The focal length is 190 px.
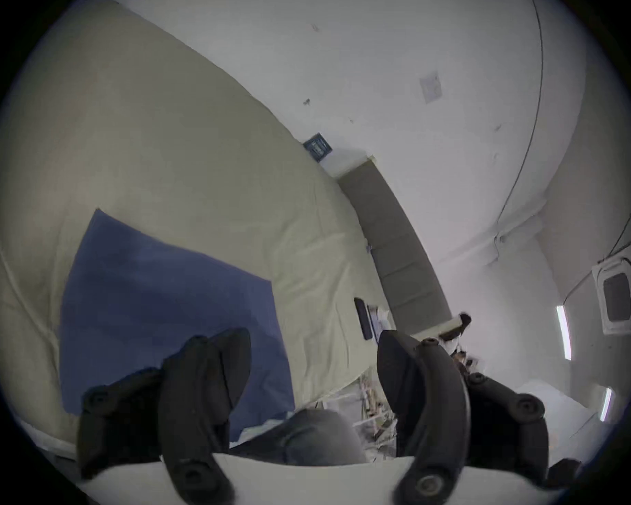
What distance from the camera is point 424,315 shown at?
79.4 centimetres

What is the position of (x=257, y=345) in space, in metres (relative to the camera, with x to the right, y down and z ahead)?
(-0.080, 0.129, 0.241)

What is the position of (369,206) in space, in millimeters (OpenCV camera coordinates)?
(327, -281, 1128)

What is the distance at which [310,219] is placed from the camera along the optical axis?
0.59m

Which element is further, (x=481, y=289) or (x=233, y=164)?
(x=481, y=289)

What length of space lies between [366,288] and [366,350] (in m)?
0.27

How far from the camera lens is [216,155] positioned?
1.043 ft

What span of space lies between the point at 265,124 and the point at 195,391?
2.731ft

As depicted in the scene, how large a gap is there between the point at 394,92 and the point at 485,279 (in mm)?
4738

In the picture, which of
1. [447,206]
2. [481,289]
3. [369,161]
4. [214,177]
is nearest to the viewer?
[214,177]

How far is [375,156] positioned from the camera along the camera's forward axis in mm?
1324

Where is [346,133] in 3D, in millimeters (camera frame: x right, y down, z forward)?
(200, -780, 1113)

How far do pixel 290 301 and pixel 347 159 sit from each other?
1263mm

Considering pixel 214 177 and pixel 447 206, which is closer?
pixel 214 177

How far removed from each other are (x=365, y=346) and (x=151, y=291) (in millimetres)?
589

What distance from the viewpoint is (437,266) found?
4.07 metres

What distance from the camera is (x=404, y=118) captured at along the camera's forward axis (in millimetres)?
1044

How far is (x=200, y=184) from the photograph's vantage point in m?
0.26

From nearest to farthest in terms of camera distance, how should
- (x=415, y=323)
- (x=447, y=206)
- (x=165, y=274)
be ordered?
(x=165, y=274), (x=415, y=323), (x=447, y=206)

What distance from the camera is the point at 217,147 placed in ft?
1.08

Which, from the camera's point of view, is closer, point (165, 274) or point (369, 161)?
point (165, 274)

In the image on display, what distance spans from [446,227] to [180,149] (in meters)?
3.43

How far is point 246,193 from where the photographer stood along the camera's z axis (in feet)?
1.18
